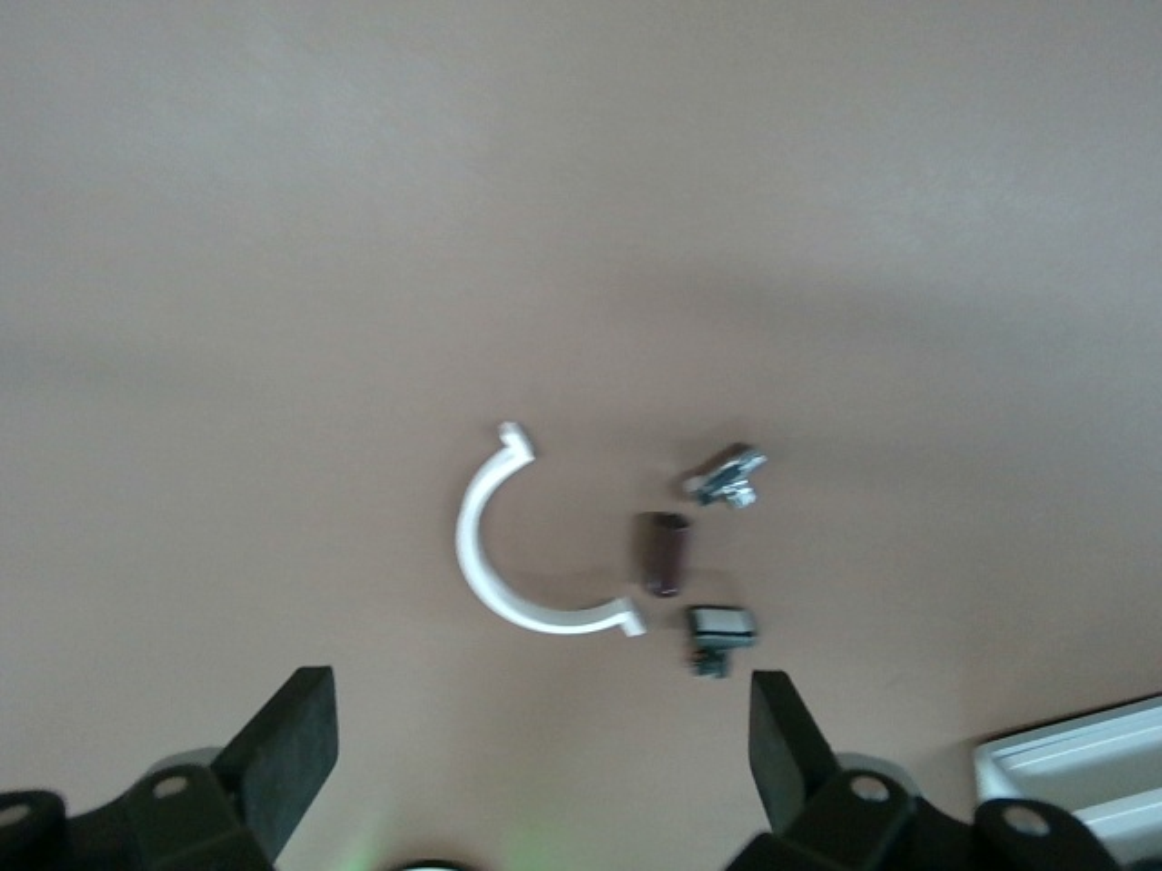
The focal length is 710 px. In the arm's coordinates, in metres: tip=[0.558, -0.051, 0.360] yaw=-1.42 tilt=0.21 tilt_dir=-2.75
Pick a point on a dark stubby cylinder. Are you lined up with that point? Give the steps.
Dark stubby cylinder: pixel (667, 530)
Going straight down, the gripper lands at: (545, 382)
Error right in the image ~ 0.088 m
Error up in the image ~ -0.113 m
Image right, in the arm's axes = (cos(yaw), sin(yaw)) = (cos(-1.42), sin(-1.42)) = (0.150, -0.989)
Image up, in the arm's axes = (-sin(yaw), cos(yaw)) = (0.989, 0.150)
Move = error right * image right + error up * image up = 0.088 * (0.150, -0.989) + (-0.113) * (0.989, 0.150) = (-0.099, -0.104) m
New position = tip + move = (0.558, -0.051) + (-0.099, -0.104) = (0.459, -0.155) m
Distance to move = sqrt((-0.099)**2 + (-0.104)**2) = 0.144 m
Lined up (within 0.02 m)? 0.144 >= 0.02, so no
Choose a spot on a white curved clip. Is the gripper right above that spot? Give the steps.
White curved clip: pixel (491, 588)
Going straight down, the gripper lands at: (545, 382)
Error right in the image ~ -0.049 m
Error up in the image ~ -0.160 m
Image right, in the arm's axes = (cos(yaw), sin(yaw)) = (cos(-1.42), sin(-1.42)) = (0.150, -0.989)
Image up, in the arm's axes = (-sin(yaw), cos(yaw)) = (0.989, 0.150)
Move = error right * image right + error up * image up = -0.049 * (0.150, -0.989) + (-0.160) * (0.989, 0.150) = (-0.166, 0.024) m
New position = tip + move = (0.558, -0.051) + (-0.166, 0.024) = (0.392, -0.027) m
Distance to move = sqrt((-0.166)**2 + 0.024**2) = 0.168 m
Lined up (within 0.02 m)? 0.168 >= 0.02, so no
